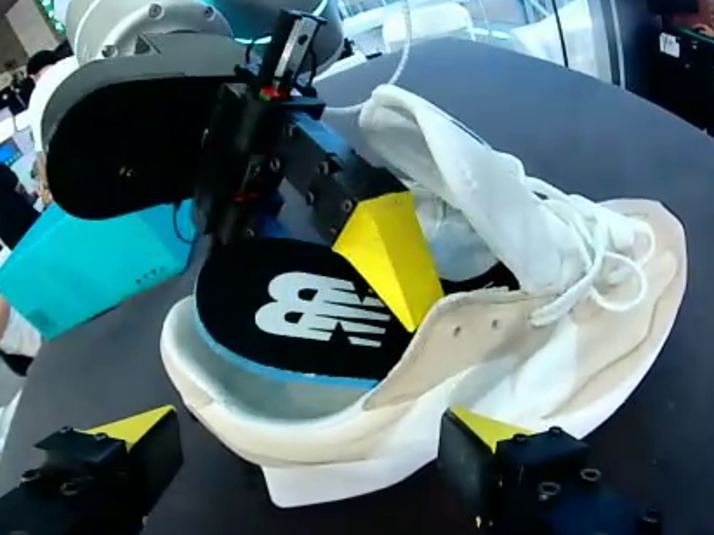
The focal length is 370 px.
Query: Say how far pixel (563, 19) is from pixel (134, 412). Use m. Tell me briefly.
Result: They're about 2.252m apart.
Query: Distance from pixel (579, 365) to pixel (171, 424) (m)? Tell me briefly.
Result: It's about 0.152m.
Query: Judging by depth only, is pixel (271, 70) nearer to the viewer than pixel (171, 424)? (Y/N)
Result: N.
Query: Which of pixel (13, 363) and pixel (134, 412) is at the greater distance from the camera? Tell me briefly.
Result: I think pixel (13, 363).
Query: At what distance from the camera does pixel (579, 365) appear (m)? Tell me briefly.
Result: Maybe 0.129m.
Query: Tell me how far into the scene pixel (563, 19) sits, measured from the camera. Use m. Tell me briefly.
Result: Roughly 1.387m from the viewpoint.
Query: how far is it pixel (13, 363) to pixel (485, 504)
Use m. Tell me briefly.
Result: 1.727m
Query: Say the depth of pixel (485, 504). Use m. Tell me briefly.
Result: Maybe 0.073m.
